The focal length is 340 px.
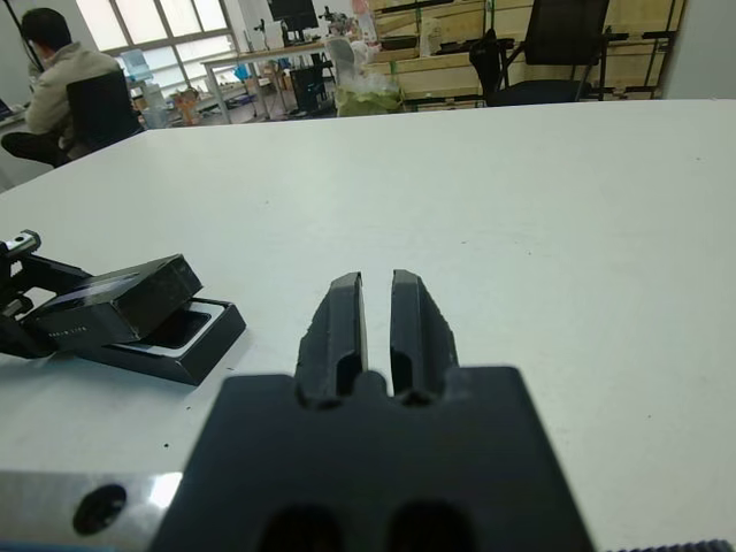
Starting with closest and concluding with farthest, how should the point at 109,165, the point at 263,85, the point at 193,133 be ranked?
the point at 109,165, the point at 193,133, the point at 263,85

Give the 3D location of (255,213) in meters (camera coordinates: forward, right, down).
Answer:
(0.374, -0.136, -0.090)

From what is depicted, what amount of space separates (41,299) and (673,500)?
43.8 cm

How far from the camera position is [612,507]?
0.389ft

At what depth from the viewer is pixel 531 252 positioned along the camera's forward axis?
246mm

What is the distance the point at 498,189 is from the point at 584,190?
7.5 centimetres

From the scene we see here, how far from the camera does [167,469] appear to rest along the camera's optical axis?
0.509 ft

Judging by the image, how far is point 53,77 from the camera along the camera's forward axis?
170.9 centimetres

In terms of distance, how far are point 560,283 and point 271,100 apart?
5139mm

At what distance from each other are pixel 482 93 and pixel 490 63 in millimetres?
314

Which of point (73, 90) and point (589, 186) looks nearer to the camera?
point (589, 186)

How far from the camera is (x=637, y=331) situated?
0.177 m

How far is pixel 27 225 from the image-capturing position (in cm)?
45.4

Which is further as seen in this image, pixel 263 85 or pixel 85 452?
pixel 263 85

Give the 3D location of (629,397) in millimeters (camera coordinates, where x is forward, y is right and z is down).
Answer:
(150, 110, 45)

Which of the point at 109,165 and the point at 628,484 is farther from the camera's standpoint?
the point at 109,165

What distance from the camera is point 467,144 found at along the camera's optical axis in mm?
462

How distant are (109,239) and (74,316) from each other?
22.8cm

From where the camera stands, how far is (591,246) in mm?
241

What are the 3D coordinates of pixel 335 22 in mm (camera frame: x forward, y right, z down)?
(3054, -403, -2460)

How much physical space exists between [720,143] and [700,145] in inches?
0.91

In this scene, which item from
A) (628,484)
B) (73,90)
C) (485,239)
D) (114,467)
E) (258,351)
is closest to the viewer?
(628,484)

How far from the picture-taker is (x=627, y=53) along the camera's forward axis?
80.56 inches
